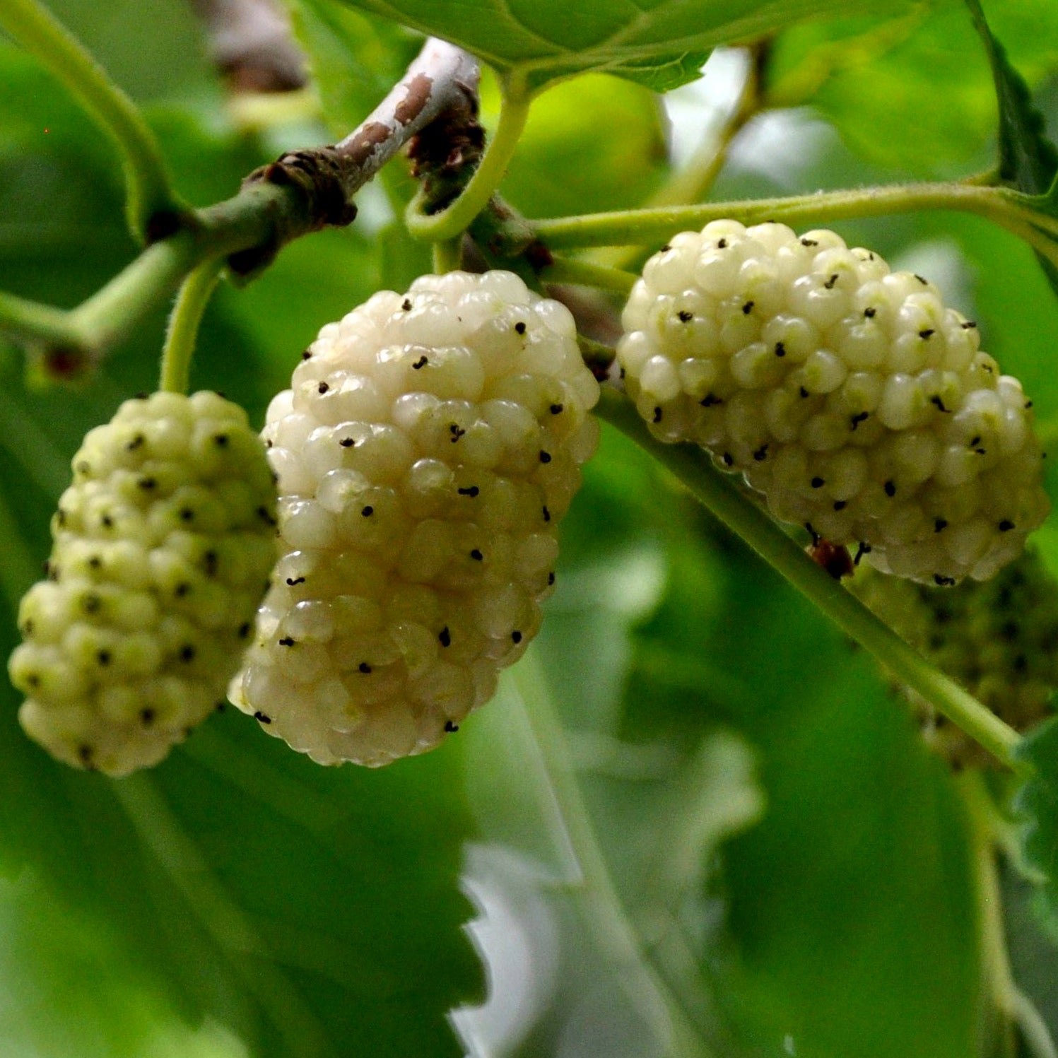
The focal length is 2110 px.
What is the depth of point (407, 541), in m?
0.093
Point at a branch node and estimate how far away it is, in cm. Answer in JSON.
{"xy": [311, 206], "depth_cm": 9.6}
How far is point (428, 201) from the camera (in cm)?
10.7
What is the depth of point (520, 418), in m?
0.093
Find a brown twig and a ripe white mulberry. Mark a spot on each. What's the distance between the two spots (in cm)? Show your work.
Brown twig: pixel (364, 148), depth ~ 10.2 cm
Ripe white mulberry: pixel (417, 512), depth ~ 9.3 cm
Offset in the image plane ~ 1.8 cm
Depth offset = 10.2 - 9.3 = 0.9 cm
Total distance = sqrt(offset in the image plane**2 + depth offset**2) = sqrt(1.8**2 + 0.9**2) = 2.0 cm
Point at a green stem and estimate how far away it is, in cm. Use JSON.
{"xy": [801, 212], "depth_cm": 10.5}
